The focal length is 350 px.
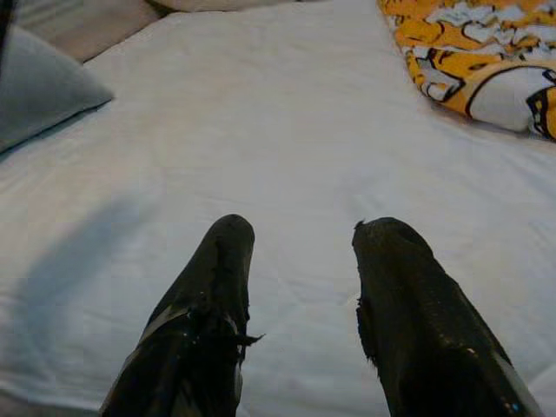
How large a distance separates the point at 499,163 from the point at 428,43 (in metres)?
0.373

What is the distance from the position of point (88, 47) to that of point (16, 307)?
760 millimetres

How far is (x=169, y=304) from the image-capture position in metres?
0.066

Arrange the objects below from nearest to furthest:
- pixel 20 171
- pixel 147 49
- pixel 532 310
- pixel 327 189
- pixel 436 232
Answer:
pixel 532 310, pixel 436 232, pixel 327 189, pixel 20 171, pixel 147 49

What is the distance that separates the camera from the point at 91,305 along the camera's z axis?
0.319m

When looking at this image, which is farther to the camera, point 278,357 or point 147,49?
point 147,49

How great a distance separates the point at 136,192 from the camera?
410mm

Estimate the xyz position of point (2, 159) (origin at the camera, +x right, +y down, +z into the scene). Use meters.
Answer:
(-0.379, -0.064, 0.482)

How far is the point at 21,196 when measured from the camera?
41.6 cm

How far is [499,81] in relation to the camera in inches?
15.89

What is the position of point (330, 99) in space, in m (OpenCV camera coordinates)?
(0.077, -0.160, 0.530)

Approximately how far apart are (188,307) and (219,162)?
38.6 centimetres

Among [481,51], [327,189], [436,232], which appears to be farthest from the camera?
[481,51]

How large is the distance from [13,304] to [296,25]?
79.1cm

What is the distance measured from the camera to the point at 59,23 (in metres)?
0.819

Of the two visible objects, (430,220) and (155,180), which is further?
(155,180)

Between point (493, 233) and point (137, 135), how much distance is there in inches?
18.05

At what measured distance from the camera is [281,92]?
22.38 inches

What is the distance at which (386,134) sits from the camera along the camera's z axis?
439 millimetres

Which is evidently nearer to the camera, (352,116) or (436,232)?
(436,232)

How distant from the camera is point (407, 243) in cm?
8.0

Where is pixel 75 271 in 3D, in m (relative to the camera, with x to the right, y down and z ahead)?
(-0.198, 0.064, 0.341)

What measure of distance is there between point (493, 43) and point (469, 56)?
0.090 metres
